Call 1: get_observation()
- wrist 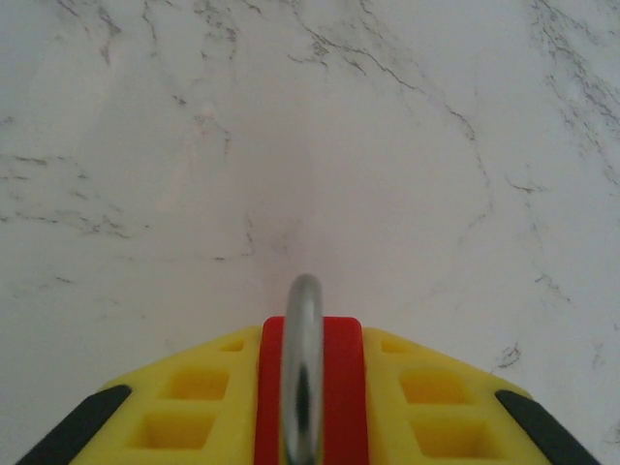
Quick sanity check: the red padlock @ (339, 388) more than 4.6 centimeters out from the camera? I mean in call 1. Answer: Yes
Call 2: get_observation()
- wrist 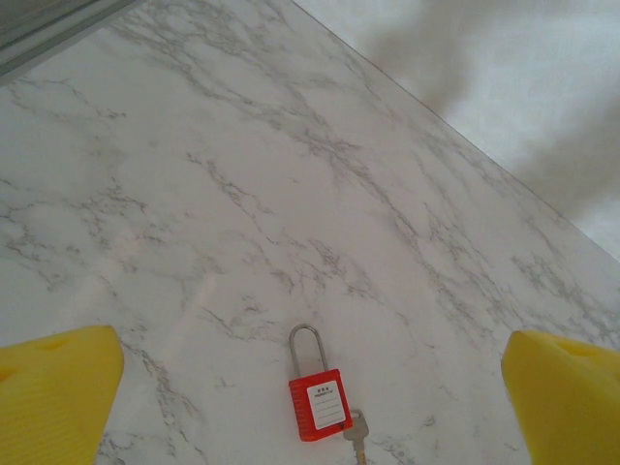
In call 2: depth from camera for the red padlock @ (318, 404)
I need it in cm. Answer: 28.8
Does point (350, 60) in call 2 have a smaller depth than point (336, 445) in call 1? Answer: No
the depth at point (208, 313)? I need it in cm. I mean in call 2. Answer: 30.0
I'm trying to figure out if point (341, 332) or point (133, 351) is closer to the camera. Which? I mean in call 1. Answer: point (341, 332)
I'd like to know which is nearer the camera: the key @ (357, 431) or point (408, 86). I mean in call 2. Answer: key @ (357, 431)
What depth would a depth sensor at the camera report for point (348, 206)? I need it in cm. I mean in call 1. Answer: 12.9
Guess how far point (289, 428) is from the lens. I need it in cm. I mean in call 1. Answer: 6.1
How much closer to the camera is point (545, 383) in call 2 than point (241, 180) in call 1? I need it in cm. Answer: 3.5
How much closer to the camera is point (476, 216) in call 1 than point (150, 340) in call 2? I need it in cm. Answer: 12.2
